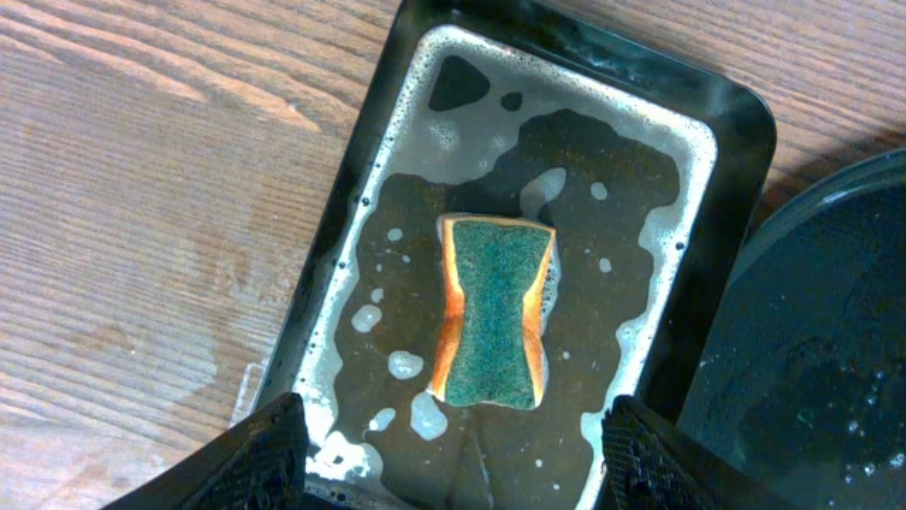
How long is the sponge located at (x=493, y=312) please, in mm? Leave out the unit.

89

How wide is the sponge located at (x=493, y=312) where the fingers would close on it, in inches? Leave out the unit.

1.9

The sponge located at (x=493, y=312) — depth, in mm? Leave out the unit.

217

